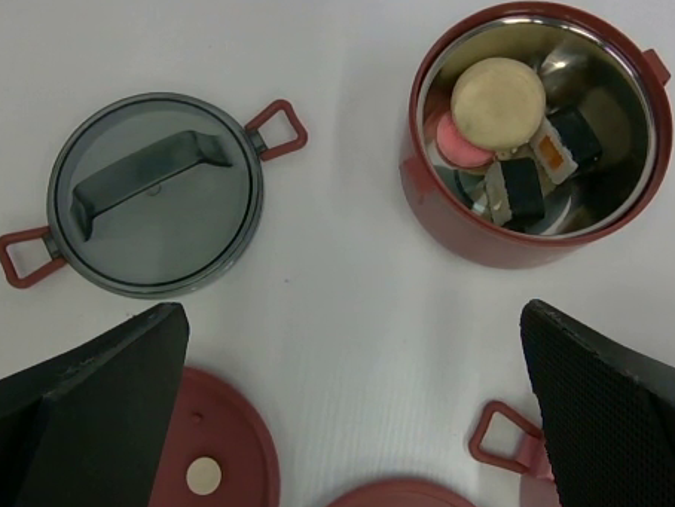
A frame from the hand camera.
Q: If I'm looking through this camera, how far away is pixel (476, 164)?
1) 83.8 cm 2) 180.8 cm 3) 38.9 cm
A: 3
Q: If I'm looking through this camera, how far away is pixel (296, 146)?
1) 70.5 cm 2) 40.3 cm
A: 2
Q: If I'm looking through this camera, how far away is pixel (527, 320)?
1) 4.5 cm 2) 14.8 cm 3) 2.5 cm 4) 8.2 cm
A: 2
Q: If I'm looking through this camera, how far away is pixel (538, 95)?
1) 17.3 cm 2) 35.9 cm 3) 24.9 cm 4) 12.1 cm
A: 2
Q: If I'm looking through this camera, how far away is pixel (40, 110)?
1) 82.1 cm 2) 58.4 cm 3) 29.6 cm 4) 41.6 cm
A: 4
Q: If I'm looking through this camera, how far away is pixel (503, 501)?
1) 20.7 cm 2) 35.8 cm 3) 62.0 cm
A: 2
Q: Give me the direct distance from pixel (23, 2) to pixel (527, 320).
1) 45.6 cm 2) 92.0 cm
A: 1
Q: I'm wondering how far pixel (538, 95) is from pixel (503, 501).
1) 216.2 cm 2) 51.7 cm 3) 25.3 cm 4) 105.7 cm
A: 3
